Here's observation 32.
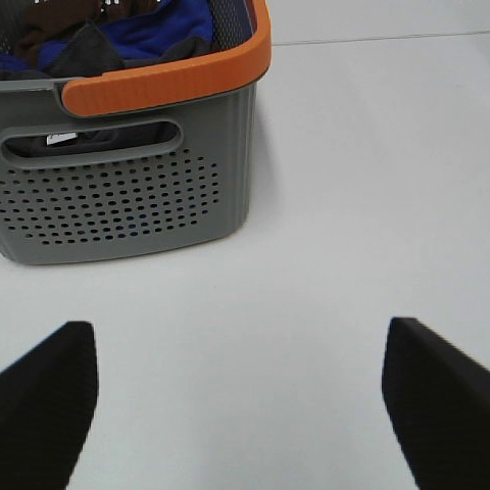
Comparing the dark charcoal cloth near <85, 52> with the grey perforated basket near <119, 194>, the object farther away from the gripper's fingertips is the dark charcoal cloth.
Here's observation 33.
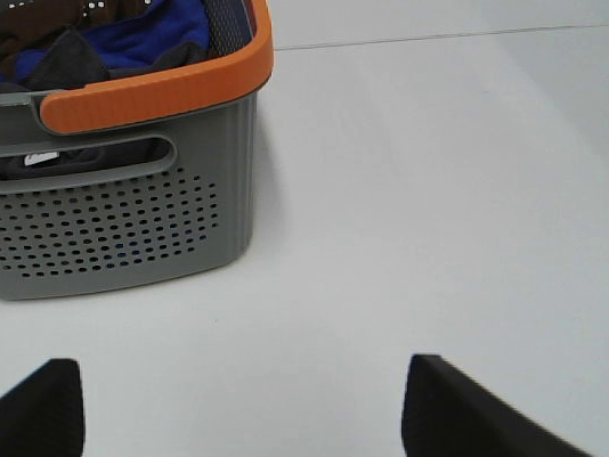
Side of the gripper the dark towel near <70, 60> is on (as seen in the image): left
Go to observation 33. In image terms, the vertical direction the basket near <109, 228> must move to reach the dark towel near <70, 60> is up.
